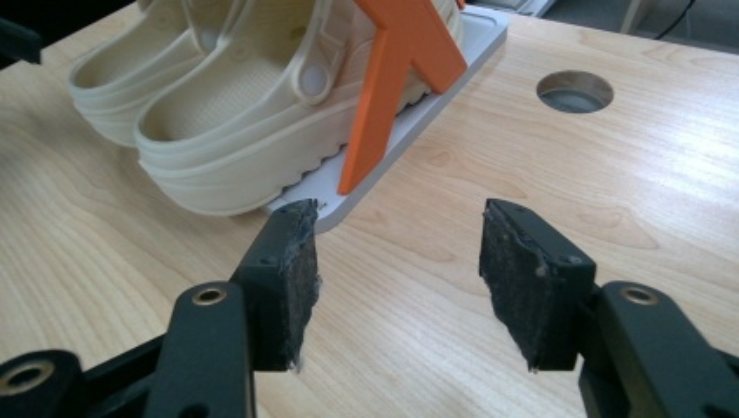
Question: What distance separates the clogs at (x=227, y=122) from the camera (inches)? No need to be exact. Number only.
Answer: 8

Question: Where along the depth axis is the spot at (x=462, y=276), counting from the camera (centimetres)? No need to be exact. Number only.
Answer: 19

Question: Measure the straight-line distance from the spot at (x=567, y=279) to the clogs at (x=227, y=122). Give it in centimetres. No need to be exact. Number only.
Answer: 17

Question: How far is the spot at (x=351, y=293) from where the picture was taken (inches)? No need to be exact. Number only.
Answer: 8

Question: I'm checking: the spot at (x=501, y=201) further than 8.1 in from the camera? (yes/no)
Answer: no

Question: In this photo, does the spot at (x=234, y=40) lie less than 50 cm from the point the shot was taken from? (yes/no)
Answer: yes

